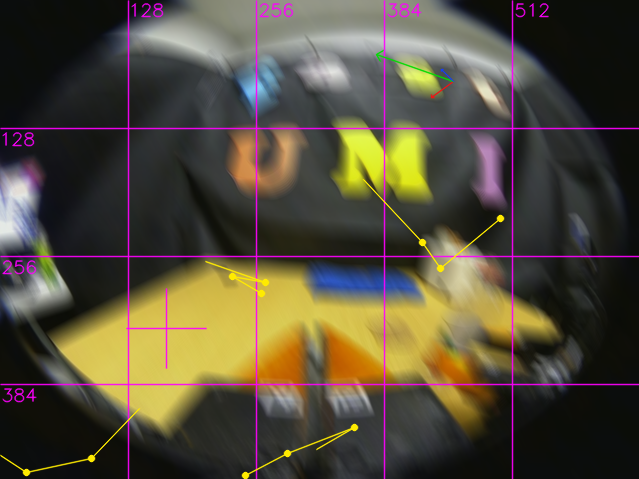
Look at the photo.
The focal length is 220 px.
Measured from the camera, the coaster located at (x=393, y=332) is 36.7 centimeters away.
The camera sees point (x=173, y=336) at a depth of 27.4 centimeters.
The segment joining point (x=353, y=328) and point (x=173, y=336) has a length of 35.0 centimeters.
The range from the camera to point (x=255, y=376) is 8.1 centimeters.
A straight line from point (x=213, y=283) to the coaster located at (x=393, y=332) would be 50.4 centimeters long.
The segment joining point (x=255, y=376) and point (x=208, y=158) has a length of 97.1 centimeters.
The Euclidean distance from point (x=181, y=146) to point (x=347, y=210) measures 83.0 centimeters.
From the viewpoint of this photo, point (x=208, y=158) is 78.5 centimeters away.
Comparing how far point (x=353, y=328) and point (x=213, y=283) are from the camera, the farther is point (x=213, y=283).
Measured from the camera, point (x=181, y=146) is 74.5 centimeters away.
